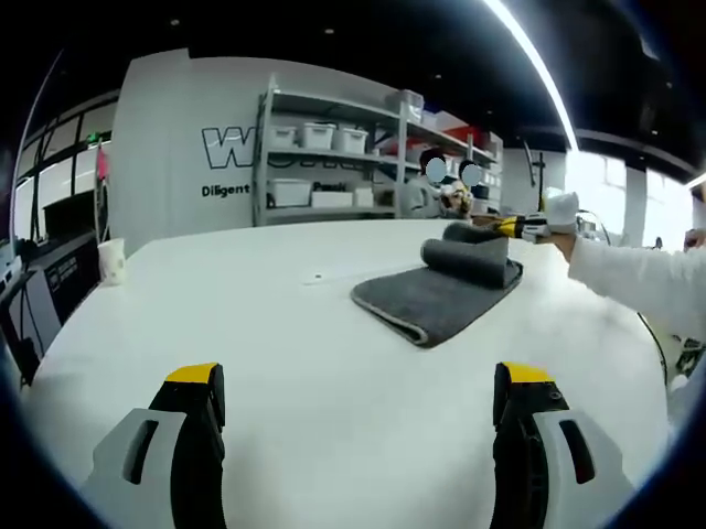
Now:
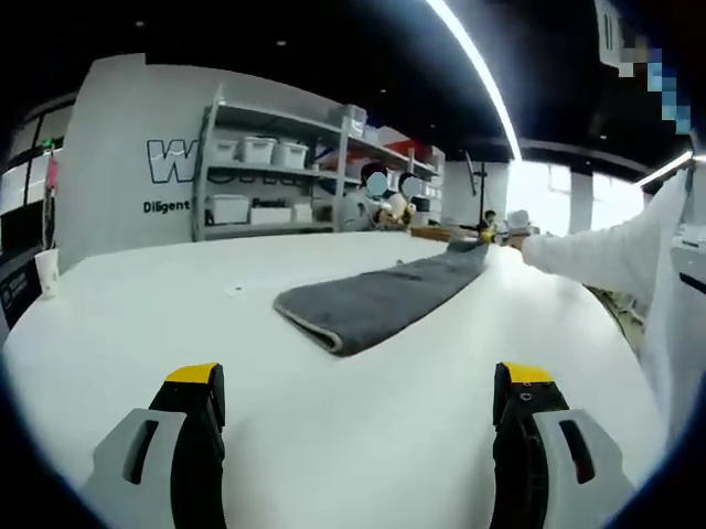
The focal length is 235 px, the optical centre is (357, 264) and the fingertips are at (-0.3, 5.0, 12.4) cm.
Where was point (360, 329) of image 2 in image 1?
[439, 323]
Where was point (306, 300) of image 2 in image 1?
[383, 292]
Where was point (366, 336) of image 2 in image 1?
[445, 330]
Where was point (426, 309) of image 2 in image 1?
[487, 304]
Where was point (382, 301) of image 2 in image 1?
[448, 295]
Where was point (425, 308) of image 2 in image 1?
[486, 303]
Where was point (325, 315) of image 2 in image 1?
[404, 308]
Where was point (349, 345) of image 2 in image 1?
[432, 338]
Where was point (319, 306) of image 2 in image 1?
[397, 299]
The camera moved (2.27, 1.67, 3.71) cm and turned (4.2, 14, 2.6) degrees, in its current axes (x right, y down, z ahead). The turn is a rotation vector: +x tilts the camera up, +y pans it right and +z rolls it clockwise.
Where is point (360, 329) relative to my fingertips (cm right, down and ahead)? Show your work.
In image 1: (439, 323)
Lens distortion: too large to triangulate
Depth by eye ≈ 22.9 cm
Right of the camera ≈ 0.3 cm
Down from the camera ≈ 6.6 cm
From the fingertips = (right, down, depth) − fingertips = (0.3, 6.6, 22.9) − (-0.3, 5.0, 12.4) = (0.6, 1.6, 10.5) cm
Would the fingertips close on that exact spot? no
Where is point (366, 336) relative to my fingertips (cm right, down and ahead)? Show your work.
In image 1: (445, 330)
Lens distortion: too large to triangulate
Depth by eye ≈ 22.1 cm
Right of the camera ≈ 0.9 cm
Down from the camera ≈ 7.1 cm
From the fingertips = (right, down, depth) − fingertips = (0.9, 7.1, 22.1) − (-0.3, 5.0, 12.4) = (1.2, 2.1, 9.7) cm
Would the fingertips close on that exact spot? no
